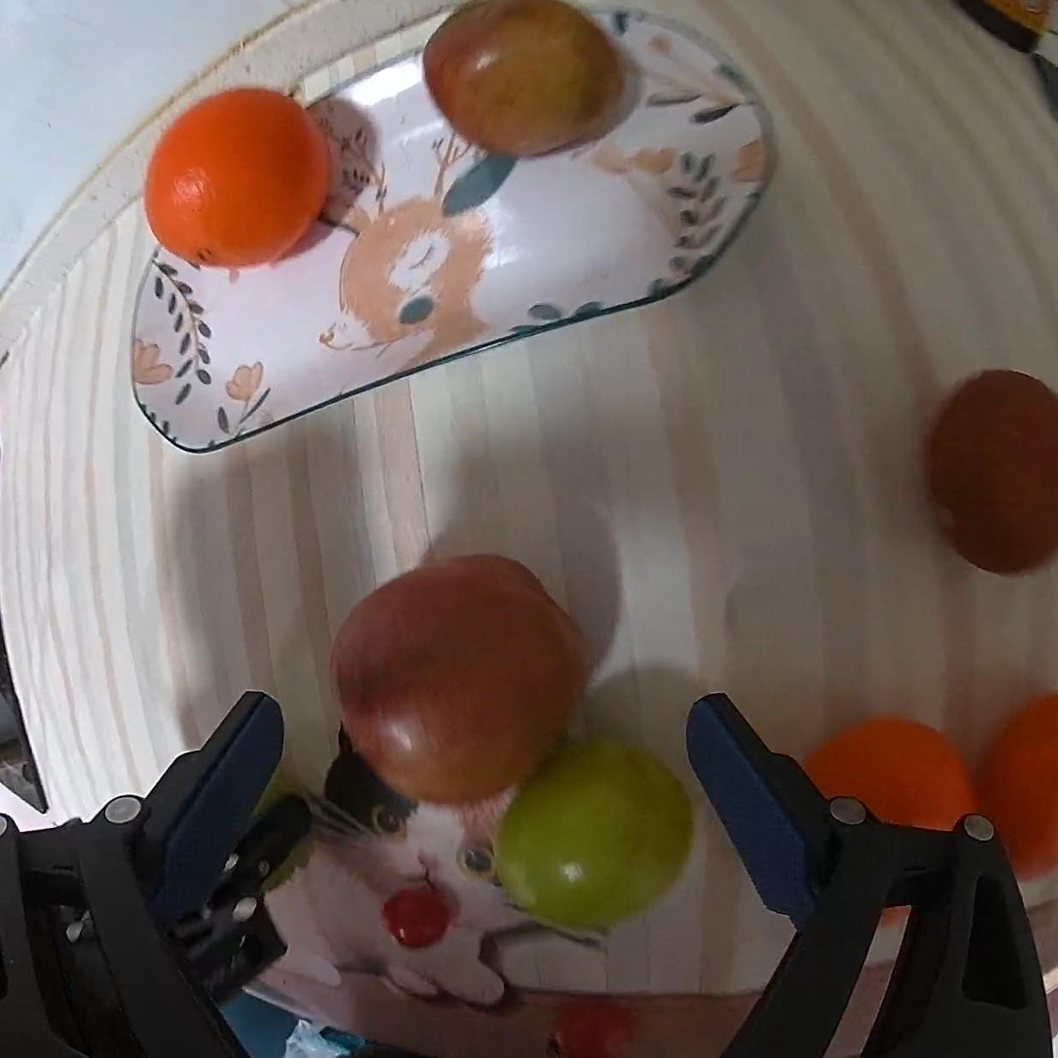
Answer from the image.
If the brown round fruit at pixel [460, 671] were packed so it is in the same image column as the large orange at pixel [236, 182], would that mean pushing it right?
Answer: No
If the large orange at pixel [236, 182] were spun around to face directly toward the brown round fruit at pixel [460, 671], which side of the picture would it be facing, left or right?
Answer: Right
